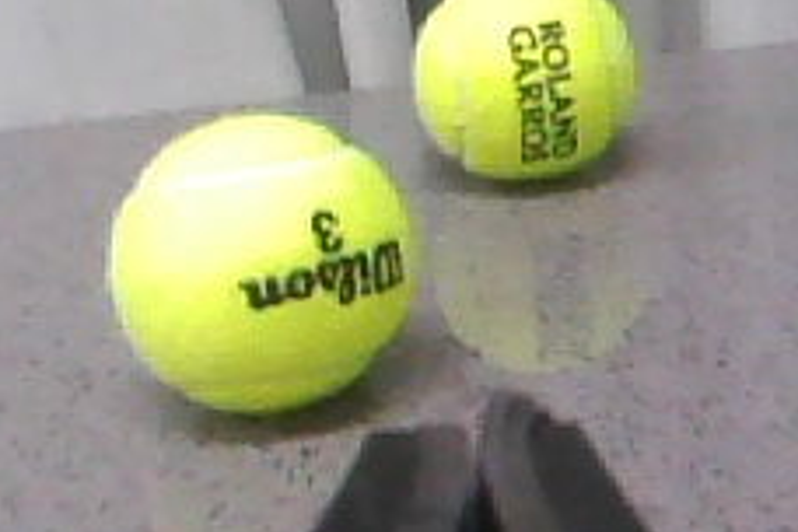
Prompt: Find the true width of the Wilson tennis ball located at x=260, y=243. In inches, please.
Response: 2.5 in

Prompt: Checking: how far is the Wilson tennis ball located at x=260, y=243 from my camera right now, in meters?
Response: 0.359 m

